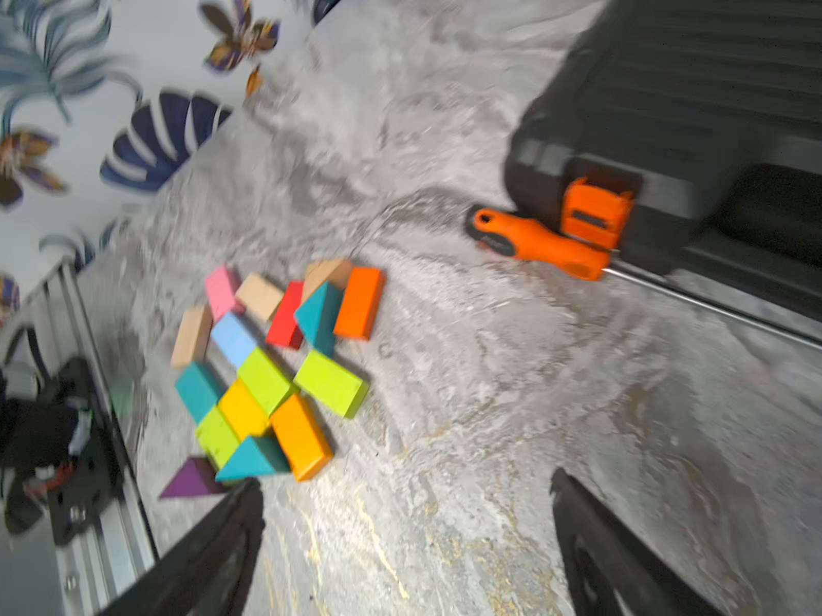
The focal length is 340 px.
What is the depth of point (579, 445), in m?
0.22
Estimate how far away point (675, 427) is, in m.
0.21
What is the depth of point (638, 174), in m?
0.19
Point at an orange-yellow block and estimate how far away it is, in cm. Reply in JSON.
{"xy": [361, 300], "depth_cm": 30.4}
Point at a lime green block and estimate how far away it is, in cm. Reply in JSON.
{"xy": [327, 381], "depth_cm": 28.3}
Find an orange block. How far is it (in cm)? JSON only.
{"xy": [299, 435], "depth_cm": 27.2}
